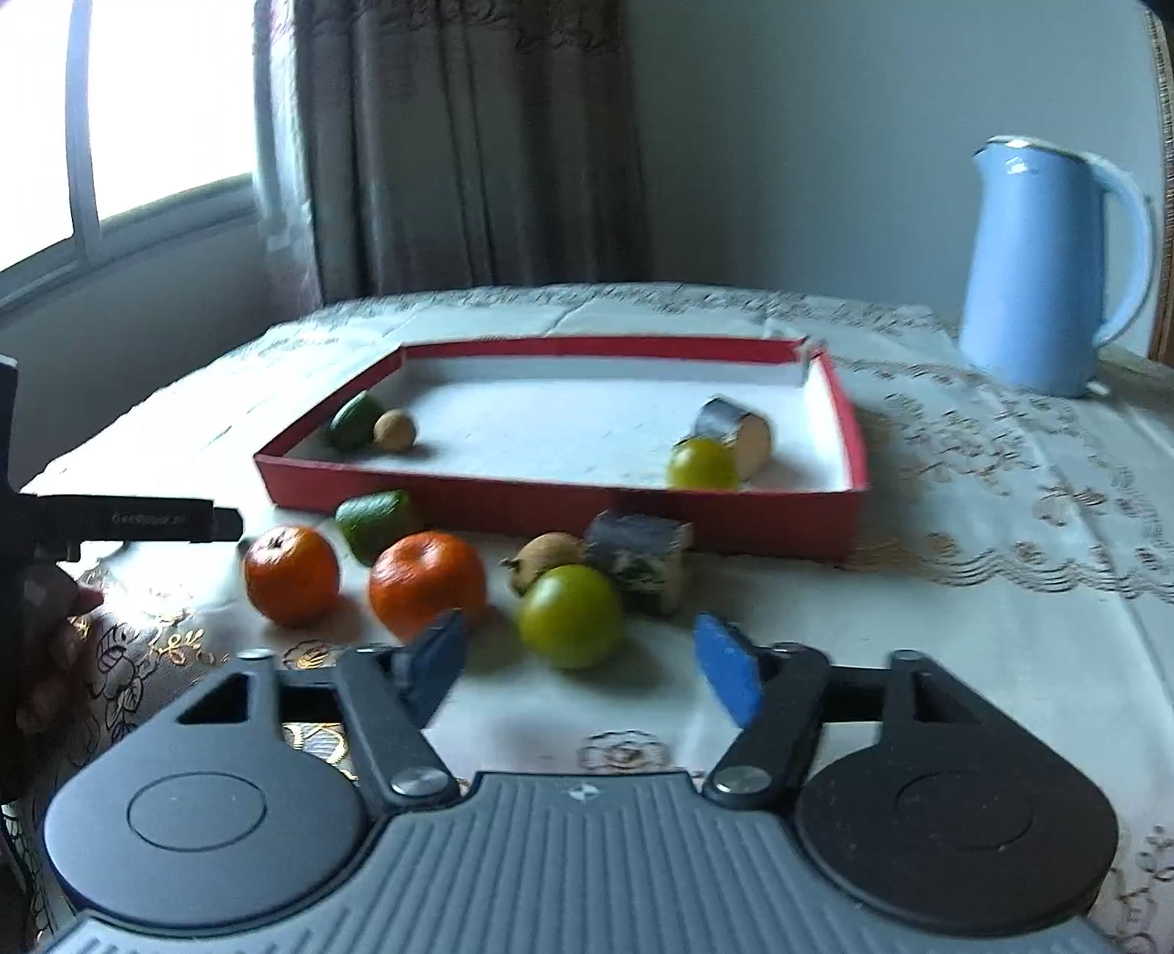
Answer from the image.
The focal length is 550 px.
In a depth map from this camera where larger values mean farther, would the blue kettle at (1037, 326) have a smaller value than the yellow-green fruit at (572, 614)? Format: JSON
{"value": "no"}
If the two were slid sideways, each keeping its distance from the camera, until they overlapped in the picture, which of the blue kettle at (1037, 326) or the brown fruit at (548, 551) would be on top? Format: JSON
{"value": "the brown fruit"}
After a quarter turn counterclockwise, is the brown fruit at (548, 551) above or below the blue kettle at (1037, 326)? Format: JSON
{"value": "below"}
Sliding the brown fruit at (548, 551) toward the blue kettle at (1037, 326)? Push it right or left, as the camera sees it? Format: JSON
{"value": "right"}
